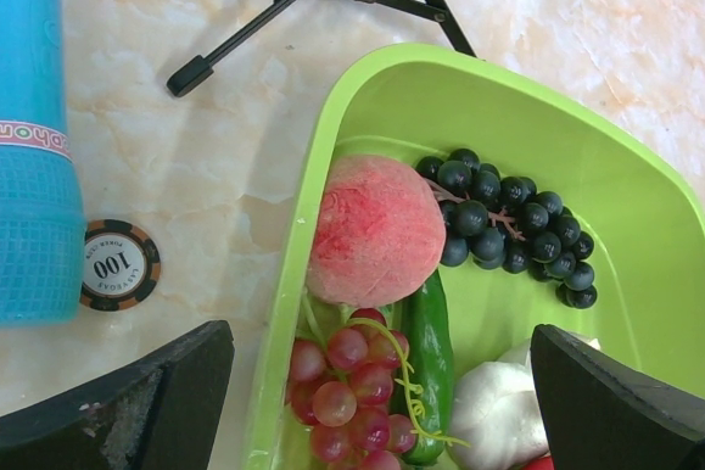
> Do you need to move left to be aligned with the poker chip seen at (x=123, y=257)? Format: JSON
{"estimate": true}
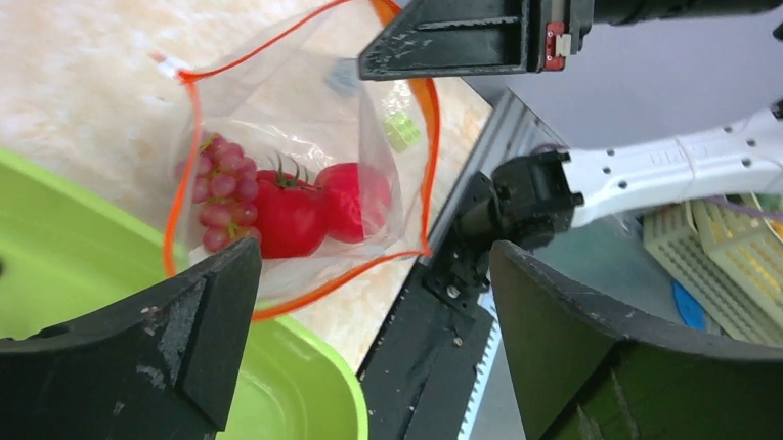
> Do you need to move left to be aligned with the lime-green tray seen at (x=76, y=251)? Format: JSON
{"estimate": true}
